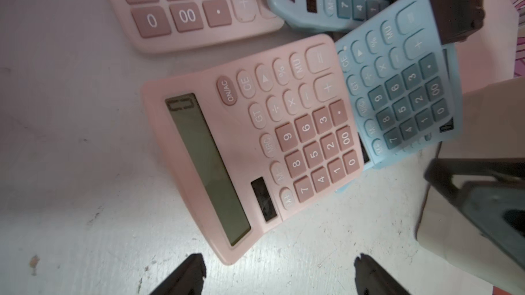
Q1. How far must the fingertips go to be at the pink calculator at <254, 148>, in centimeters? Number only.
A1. 7.2

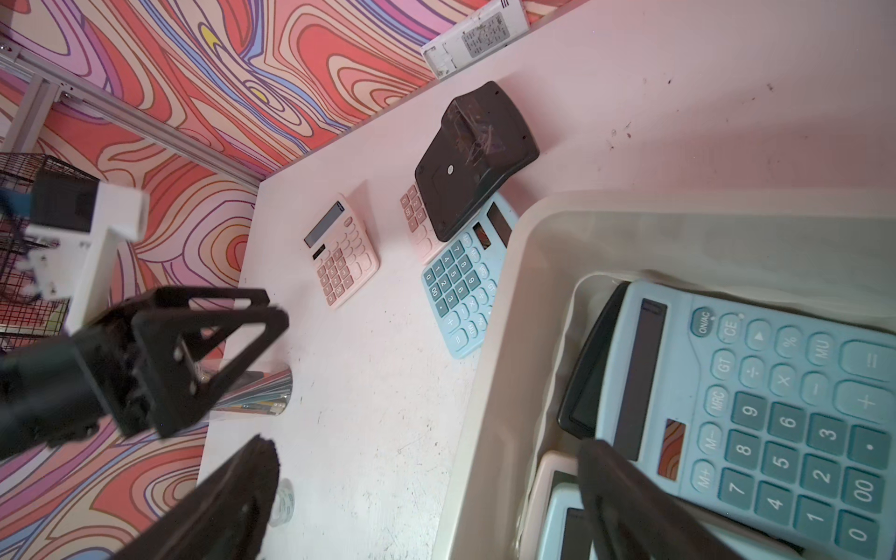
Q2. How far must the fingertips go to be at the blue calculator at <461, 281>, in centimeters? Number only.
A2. 27.0

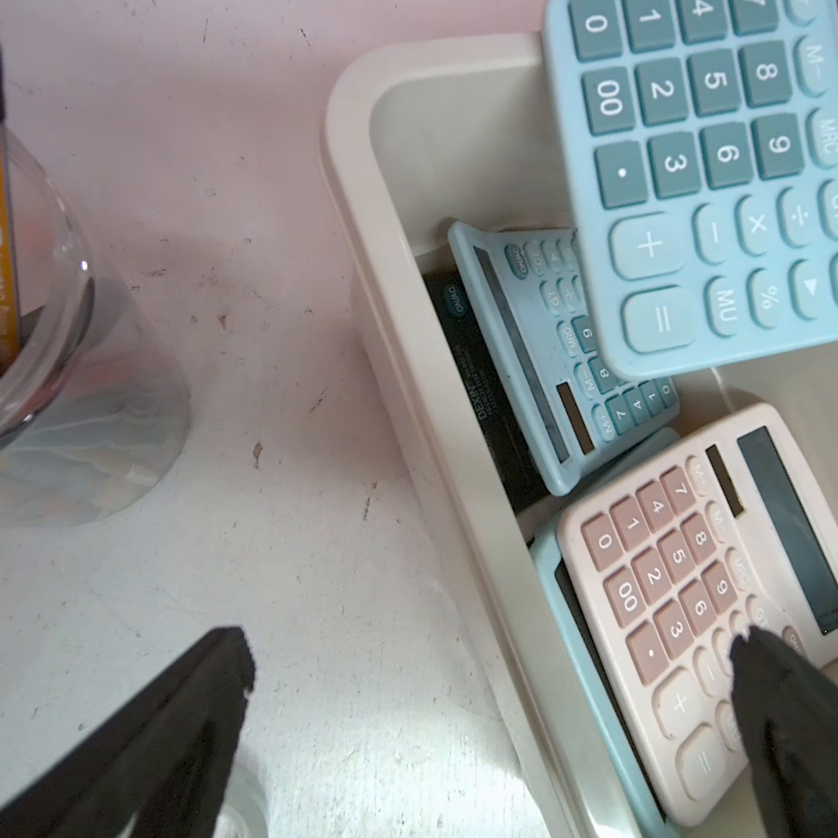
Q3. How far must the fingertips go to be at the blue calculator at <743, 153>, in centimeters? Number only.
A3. 15.8

